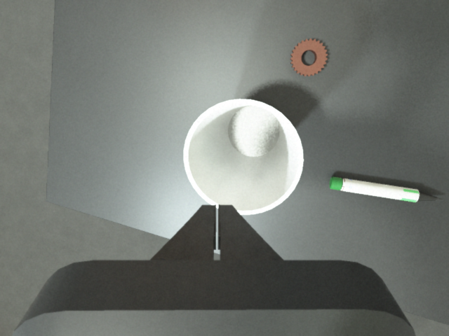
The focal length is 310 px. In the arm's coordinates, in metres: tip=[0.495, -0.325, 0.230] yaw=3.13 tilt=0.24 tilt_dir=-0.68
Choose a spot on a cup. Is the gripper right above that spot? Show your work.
Cup: at (244, 156)
Spot straight below the gripper: (248, 138)
Gap right in the picture: about -0.004 m
Gap up in the picture: about -0.018 m
Picture right, in the arm's axes = (cos(yaw), sin(yaw)) = (cos(3.13), sin(3.13)) = (-1.000, 0.012)
Picture up, in the arm's axes = (-sin(yaw), cos(yaw)) = (-0.012, -1.000)
Move = gap right * picture right + gap up * picture up = -0.004 * (-1.000, 0.012) + (-0.018) * (-0.012, -1.000) = (0.004, 0.018) m
Target = tip + move = (0.495, -0.325) + (0.004, 0.018) = (0.499, -0.307) m
Length of the move = sqrt(0.004^2 + 0.018^2) = 0.018 m
Lined up (within 0.02 m)? 0.018 < 0.02, so yes
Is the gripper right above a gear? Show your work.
Gear: at (316, 52)
Spot straight below the gripper: (248, 138)
Gap right in the picture: about 0.058 m
Gap up in the picture: about 0.084 m
Picture right, in the arm's axes = (cos(yaw), sin(yaw)) = (cos(3.13), sin(3.13)) = (-1.000, 0.012)
Picture up, in the arm's axes = (-sin(yaw), cos(yaw)) = (-0.012, -1.000)
Move = gap right * picture right + gap up * picture up = 0.058 * (-1.000, 0.012) + 0.084 * (-0.012, -1.000) = (-0.059, -0.083) m
Target = tip + move = (0.495, -0.325) + (-0.059, -0.083) = (0.436, -0.408) m
Length of the move = sqrt((-0.059)^2 + (-0.083)^2) = 0.102 m
Lined up (within 0.02 m)? 0.102 >= 0.02, so no
